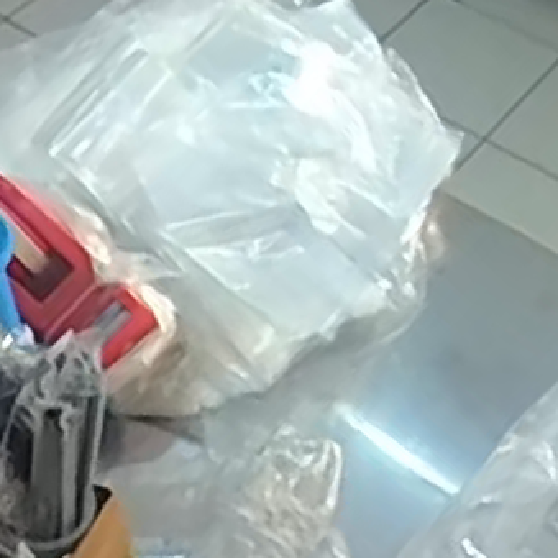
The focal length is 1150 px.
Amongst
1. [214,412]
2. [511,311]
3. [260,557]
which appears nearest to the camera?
[260,557]

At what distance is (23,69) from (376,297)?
1.095 ft

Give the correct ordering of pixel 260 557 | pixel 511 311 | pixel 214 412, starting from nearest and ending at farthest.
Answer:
1. pixel 260 557
2. pixel 214 412
3. pixel 511 311

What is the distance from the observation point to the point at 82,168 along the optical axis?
0.784 m

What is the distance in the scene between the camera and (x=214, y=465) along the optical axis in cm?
67.1

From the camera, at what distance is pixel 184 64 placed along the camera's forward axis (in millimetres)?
858

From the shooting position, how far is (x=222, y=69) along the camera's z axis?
83.9 centimetres

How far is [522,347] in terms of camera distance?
0.821 m

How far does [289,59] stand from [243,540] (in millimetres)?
359

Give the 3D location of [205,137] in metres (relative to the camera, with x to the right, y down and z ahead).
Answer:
(-0.047, -0.092, 0.766)

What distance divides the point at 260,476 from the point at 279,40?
0.334 meters

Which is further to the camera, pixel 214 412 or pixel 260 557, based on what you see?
pixel 214 412

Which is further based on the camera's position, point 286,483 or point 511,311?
point 511,311

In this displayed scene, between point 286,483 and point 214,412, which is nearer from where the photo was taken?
point 286,483

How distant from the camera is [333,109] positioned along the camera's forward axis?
2.620 feet

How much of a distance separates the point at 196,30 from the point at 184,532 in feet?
1.276

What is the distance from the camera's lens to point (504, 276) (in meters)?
0.811

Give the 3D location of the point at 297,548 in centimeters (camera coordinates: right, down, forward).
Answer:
(1.1, 15.5, 65.4)

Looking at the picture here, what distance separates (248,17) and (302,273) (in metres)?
0.211

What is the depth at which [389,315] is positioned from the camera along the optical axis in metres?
0.756

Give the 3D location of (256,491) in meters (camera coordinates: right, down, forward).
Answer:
(-0.013, 0.122, 0.655)

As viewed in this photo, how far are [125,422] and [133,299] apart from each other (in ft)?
0.289

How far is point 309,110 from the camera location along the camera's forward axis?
2.582 ft
